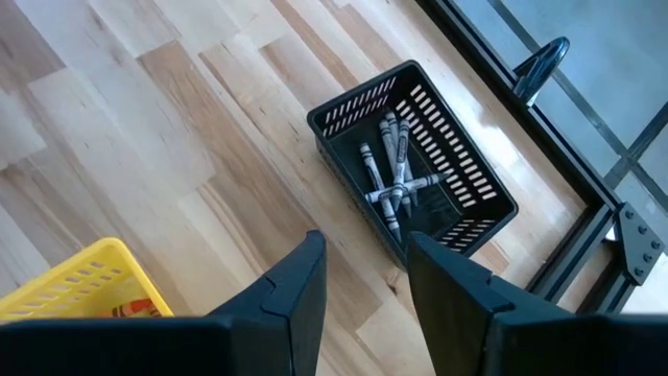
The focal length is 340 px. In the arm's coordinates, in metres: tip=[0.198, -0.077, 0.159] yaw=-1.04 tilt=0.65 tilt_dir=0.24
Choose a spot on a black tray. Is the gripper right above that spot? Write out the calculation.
Black tray: at (418, 156)
Spot straight below the gripper: (306, 265)
Gap right in the image ~ 0.101 m
Gap up in the image ~ 0.102 m
Image right, in the arm's axes = (cos(yaw), sin(yaw)) = (cos(-1.04), sin(-1.04)) = (0.506, -0.862)
Image up, in the arm's axes = (-sin(yaw), cos(yaw)) = (0.862, 0.506)
Move = gap right * image right + gap up * image up = 0.101 * (0.506, -0.862) + 0.102 * (0.862, 0.506) = (0.139, -0.035) m
New position = tip + move = (0.198, -0.077) + (0.139, -0.035) = (0.337, -0.112) m
Length of the move = sqrt(0.139**2 + (-0.035)**2) = 0.143 m
Lined up (within 0.02 m)? 0.143 >= 0.02, so no
